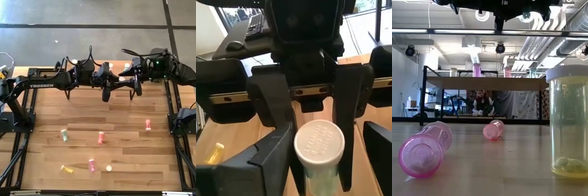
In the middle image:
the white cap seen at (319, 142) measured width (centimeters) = 2.5
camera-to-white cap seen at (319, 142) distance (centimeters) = 9.0
